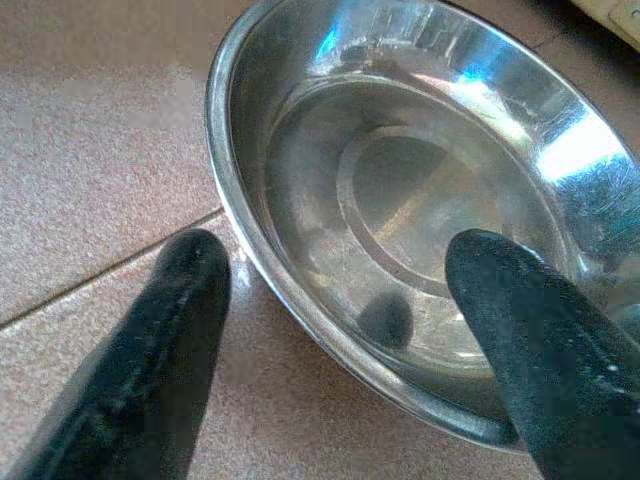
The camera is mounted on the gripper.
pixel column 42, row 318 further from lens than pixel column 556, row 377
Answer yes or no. yes
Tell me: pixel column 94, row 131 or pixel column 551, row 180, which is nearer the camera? Pixel column 94, row 131.
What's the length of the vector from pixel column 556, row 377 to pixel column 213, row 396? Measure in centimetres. It comes to 7.5 cm.
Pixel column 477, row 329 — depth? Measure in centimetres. It's roughly 8.7 cm from the lens.
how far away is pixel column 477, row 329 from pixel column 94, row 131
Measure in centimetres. I get 12.0 cm.
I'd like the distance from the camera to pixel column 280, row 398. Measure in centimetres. That's 10.4 cm.
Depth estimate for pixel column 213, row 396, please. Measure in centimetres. 9.9 cm.
